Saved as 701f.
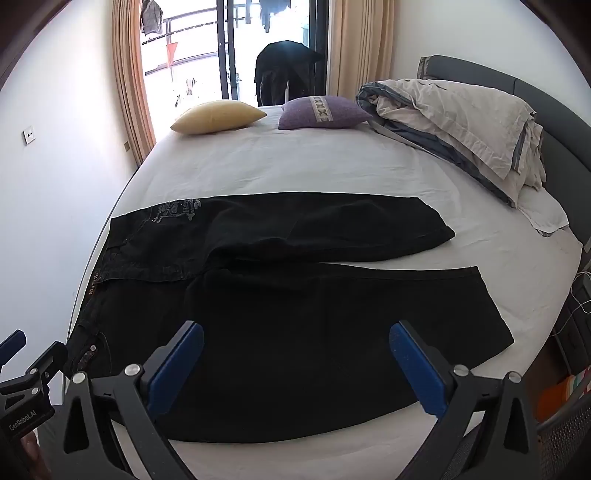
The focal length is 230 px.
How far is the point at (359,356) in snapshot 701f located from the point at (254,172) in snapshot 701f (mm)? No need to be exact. Approximately 440 mm.
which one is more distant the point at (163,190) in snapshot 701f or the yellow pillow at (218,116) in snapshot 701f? The yellow pillow at (218,116) in snapshot 701f.
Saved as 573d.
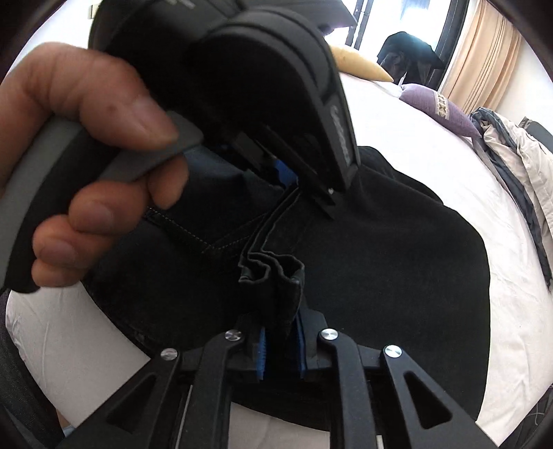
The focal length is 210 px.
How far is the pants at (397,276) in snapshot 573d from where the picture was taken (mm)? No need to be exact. Approximately 145 mm.
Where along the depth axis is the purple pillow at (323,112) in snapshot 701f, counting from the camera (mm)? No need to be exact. Approximately 762 mm.
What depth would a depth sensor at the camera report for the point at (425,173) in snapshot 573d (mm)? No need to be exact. Approximately 284 mm.
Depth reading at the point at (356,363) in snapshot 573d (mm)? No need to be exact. Approximately 59 mm.
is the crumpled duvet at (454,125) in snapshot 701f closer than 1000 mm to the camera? Yes.
